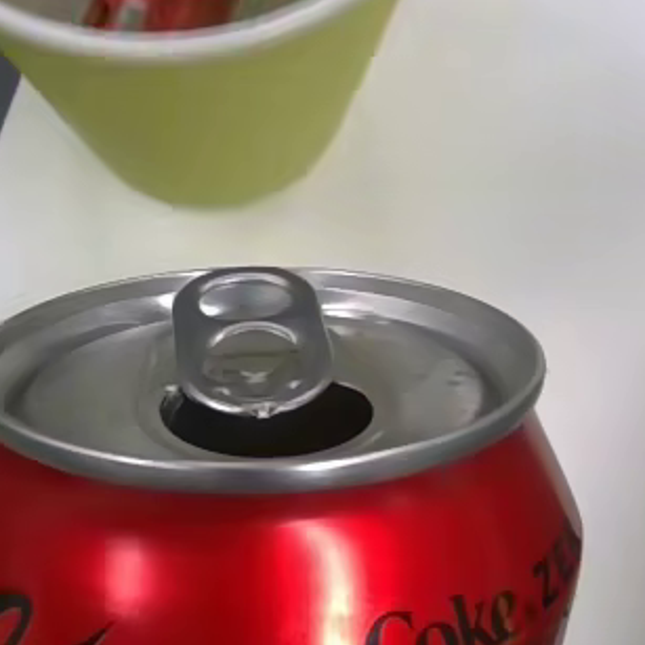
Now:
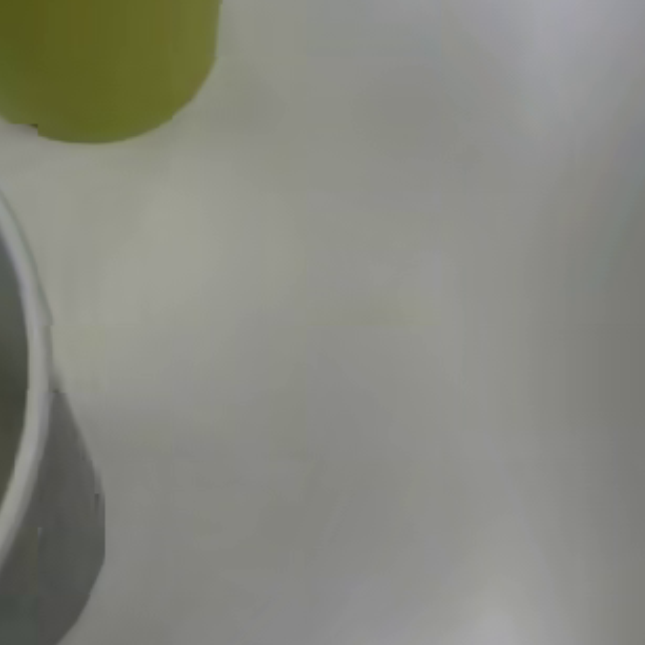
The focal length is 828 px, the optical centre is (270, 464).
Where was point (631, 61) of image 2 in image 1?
out of view
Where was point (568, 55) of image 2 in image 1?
out of view
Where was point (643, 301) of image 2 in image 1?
out of view
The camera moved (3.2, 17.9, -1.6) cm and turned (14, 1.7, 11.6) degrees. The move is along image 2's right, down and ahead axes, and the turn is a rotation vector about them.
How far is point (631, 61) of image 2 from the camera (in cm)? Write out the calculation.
Match in image 1: out of view, so can't triangulate
Estimated depth ≈ 52.3 cm
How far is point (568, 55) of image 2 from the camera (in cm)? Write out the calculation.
Match in image 1: out of view, so can't triangulate
Estimated depth ≈ 52.3 cm
